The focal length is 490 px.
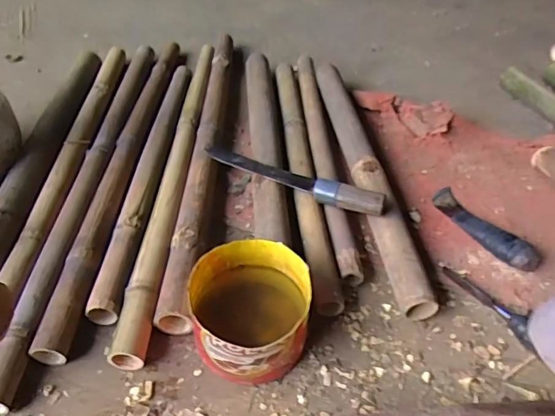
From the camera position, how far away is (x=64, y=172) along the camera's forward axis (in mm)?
808

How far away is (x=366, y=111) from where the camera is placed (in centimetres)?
99.0

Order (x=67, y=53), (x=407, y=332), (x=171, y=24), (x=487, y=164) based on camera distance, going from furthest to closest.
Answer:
(x=171, y=24), (x=67, y=53), (x=487, y=164), (x=407, y=332)

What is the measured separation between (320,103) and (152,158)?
36.4cm

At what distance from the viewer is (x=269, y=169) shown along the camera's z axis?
78.3 centimetres

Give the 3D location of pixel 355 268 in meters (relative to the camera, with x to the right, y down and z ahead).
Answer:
(0.108, 0.084, 0.672)

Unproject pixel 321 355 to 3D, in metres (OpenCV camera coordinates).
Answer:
(0.056, 0.188, 0.618)

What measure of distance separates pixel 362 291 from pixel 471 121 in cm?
49.2

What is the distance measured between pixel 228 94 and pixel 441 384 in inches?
27.57

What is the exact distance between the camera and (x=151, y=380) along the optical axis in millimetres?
588

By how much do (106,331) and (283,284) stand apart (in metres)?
0.238

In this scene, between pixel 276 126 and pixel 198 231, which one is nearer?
pixel 198 231

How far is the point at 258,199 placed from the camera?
772 mm

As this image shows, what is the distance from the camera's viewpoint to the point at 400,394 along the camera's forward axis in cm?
58.6

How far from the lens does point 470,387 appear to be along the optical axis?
591mm

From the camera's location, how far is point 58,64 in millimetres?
1138

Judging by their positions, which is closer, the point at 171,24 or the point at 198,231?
the point at 198,231

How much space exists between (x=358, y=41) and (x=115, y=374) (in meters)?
1.030

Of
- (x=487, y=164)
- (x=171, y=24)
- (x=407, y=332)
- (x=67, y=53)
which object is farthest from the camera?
(x=171, y=24)

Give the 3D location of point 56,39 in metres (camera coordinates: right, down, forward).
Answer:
(-0.563, -0.429, 1.237)

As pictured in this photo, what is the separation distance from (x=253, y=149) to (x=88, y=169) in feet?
0.925

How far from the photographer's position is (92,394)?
22.60 inches

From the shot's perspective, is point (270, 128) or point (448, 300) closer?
point (448, 300)
